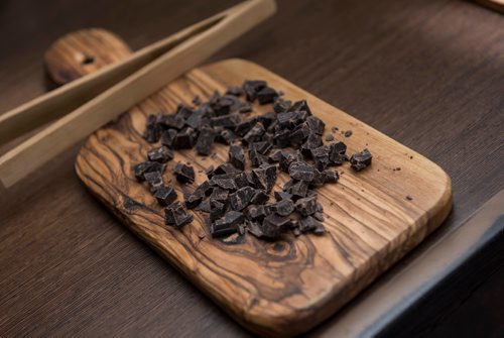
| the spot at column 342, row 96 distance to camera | 684 mm |
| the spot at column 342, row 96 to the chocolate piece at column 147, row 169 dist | 147 mm |
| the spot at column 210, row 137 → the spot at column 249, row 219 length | 83 mm |
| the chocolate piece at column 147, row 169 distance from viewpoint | 639 mm |
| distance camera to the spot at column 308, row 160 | 624 mm |
